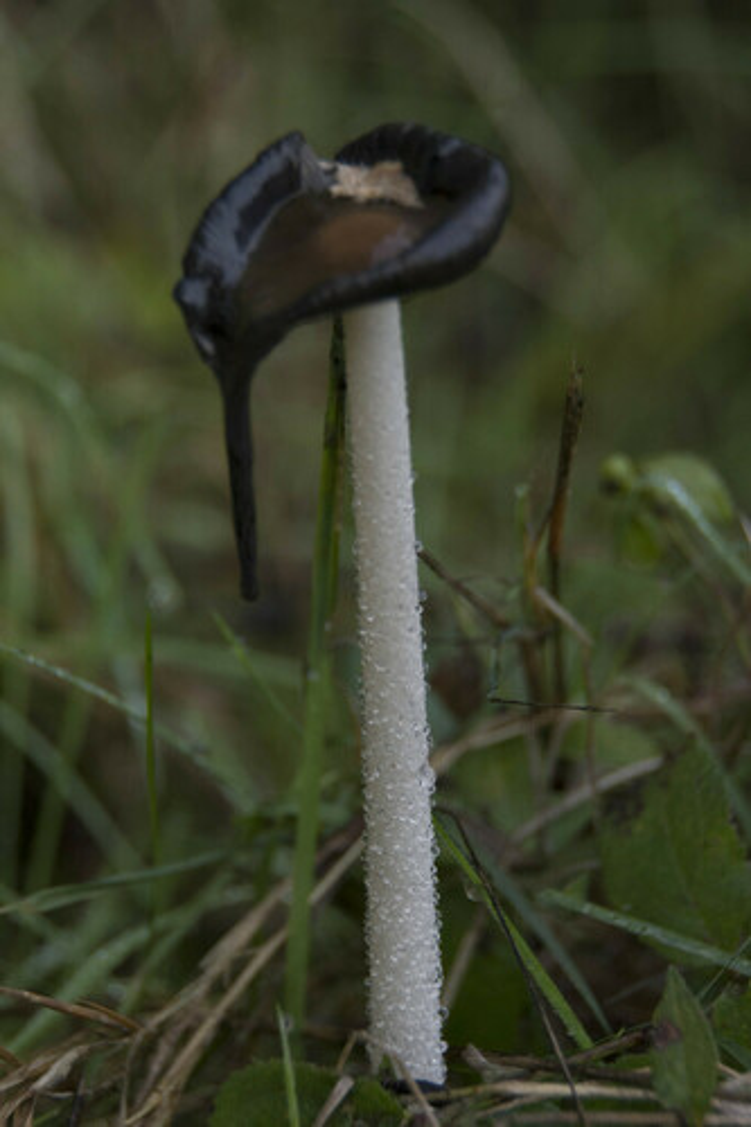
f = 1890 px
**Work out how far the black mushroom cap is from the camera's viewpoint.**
251 millimetres.

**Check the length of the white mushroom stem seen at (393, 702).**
112 millimetres.

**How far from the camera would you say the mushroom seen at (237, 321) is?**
251 millimetres.

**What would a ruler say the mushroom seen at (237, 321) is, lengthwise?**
129 millimetres.

